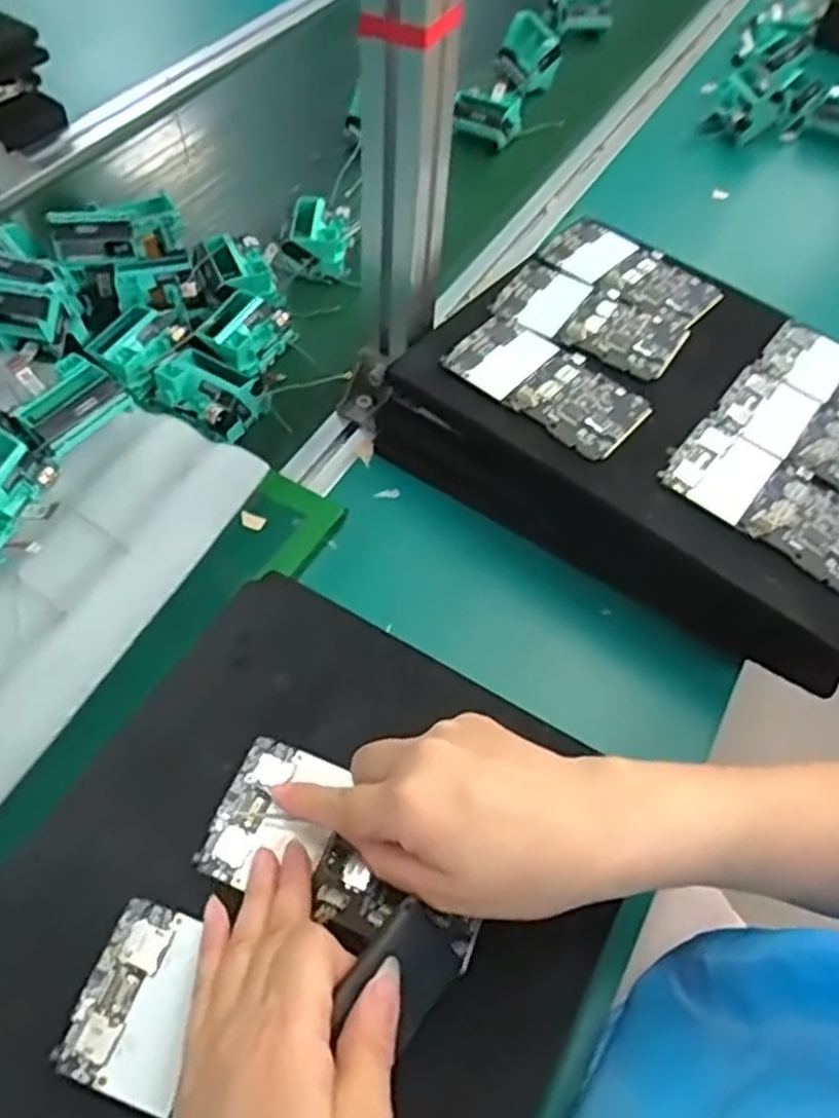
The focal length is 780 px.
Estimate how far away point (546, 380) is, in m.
0.52
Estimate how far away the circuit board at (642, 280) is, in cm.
60.2
